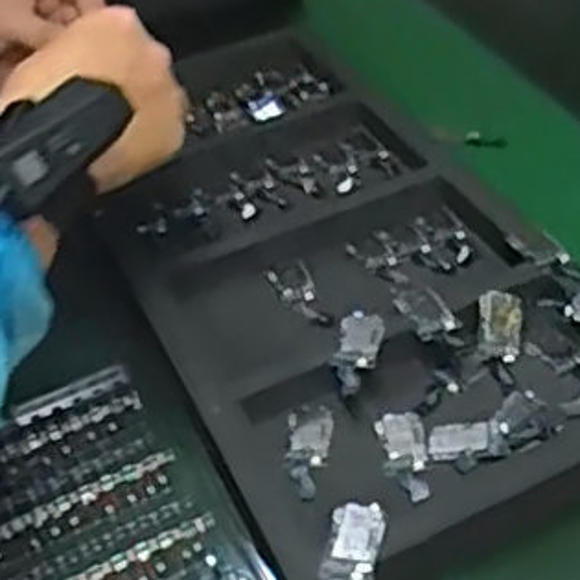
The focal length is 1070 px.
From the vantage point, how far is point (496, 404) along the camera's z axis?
0.533 metres

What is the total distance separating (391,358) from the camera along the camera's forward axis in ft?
1.814

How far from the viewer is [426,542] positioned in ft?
1.479

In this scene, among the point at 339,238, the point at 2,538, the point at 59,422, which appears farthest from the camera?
the point at 339,238

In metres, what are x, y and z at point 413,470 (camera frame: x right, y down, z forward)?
(0.059, 0.086, 0.506)

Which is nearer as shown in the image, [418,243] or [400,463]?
[400,463]

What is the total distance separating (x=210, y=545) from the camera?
19.69 inches

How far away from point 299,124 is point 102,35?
0.206 m

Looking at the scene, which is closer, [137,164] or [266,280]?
[137,164]

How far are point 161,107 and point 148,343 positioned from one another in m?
0.132

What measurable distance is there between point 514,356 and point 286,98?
0.314 metres

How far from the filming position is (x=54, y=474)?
0.553 metres

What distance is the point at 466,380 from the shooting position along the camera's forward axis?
1.793 feet

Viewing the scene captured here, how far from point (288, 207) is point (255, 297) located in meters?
0.098

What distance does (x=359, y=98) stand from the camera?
755 millimetres

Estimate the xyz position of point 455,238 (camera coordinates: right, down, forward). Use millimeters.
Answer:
(100, -31, 638)

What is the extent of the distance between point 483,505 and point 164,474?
0.551 feet

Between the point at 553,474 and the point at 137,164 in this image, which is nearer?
the point at 553,474

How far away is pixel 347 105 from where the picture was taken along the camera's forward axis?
750 millimetres

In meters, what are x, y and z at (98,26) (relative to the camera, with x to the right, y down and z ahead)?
(-0.098, -0.136, 0.572)

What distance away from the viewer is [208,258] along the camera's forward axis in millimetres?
649

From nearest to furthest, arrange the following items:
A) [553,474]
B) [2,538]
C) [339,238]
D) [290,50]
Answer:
[553,474] < [2,538] < [339,238] < [290,50]

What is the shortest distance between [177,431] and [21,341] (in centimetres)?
10.3
